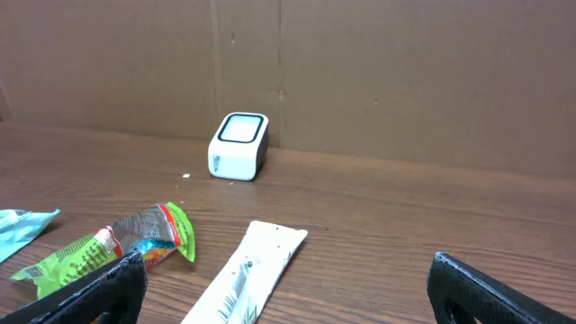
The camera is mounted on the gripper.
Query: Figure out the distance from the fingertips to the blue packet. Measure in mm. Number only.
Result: 426
